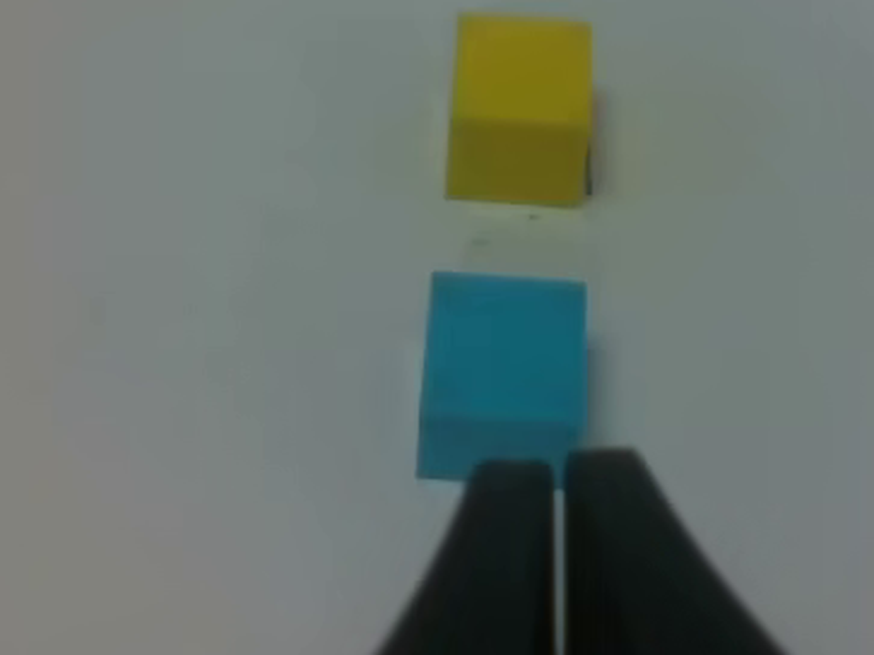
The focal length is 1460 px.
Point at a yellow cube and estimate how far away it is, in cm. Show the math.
Location: (521, 131)
Edge pixels: (515, 200), (529, 20)
Apparent size = √((529 - 515)² + (200 - 20)²) = 181 px
Actual size ≈ 5.3 cm
Depth = focal length · actual size / apparent size = 1460 · 5.3 / 181 = 42.8 cm
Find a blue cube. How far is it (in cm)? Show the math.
Location: (504, 379)
Edge pixels: (424, 374), (585, 385)
Apparent size = √((585 - 424)² + (385 - 374)²) = 161 px
Actual size ≈ 3.9 cm
Depth = focal length · actual size / apparent size = 1460 · 3.9 / 161 = 35.4 cm
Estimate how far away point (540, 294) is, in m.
0.370
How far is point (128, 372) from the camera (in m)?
0.392
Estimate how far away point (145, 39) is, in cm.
46.4
